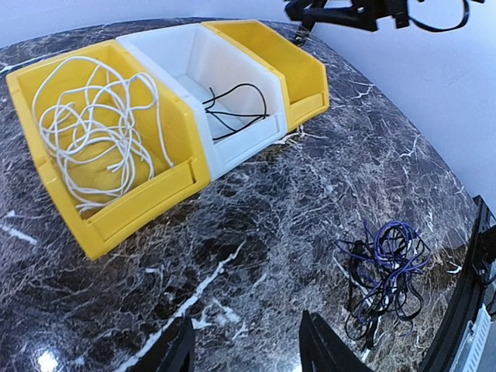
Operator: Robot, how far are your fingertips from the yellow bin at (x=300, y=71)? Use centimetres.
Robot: 36.2 cm
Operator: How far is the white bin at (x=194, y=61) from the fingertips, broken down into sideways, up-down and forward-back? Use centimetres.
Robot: left: 6.8 cm, up: 10.9 cm, forward: 30.3 cm
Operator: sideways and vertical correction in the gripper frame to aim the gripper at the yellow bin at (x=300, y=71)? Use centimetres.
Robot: right: 8.3 cm, up: 9.6 cm
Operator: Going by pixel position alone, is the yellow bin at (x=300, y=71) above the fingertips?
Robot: yes
